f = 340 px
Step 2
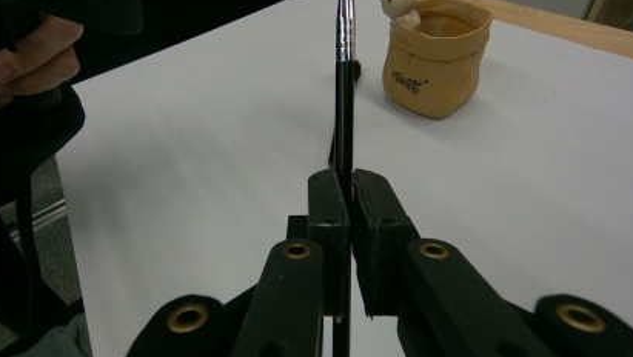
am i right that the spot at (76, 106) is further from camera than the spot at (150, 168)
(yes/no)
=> no
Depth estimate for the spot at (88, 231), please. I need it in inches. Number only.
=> 10.6
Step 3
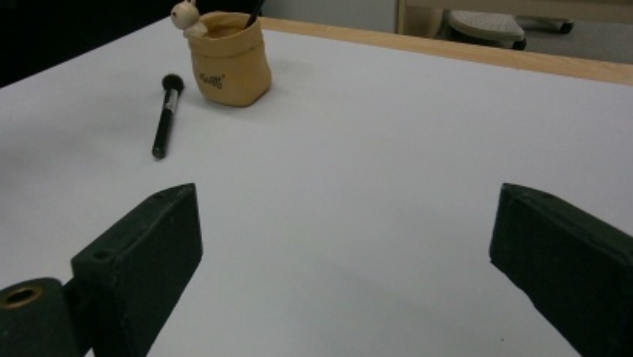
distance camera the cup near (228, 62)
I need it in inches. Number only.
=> 13.0
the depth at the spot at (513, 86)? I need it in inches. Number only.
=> 13.4
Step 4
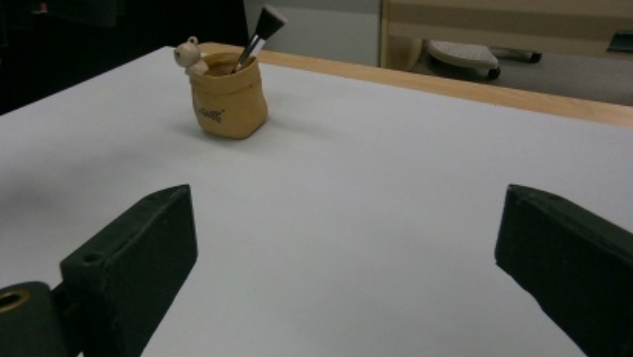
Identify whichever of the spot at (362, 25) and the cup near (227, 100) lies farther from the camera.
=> spot at (362, 25)
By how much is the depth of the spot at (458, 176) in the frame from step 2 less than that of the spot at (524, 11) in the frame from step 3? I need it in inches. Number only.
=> 37.3
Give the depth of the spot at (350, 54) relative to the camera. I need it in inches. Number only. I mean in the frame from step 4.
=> 61.5
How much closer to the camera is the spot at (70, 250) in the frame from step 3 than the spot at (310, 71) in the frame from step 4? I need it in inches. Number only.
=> 10.8
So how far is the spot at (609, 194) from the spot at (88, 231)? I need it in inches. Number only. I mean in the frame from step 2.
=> 15.3
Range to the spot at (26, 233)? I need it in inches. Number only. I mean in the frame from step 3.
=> 10.3
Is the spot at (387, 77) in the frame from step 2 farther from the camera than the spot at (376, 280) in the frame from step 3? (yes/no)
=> yes
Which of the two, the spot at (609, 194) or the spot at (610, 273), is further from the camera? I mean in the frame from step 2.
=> spot at (609, 194)
